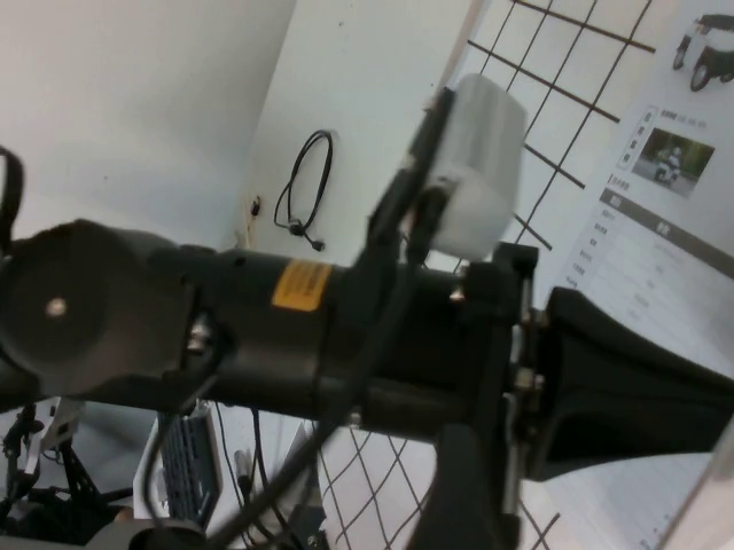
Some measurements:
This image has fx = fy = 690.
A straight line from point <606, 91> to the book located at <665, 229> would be 10.4 centimetres long.
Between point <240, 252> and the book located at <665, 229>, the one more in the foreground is point <240, 252>.
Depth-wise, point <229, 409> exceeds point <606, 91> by 53.6 centimetres.
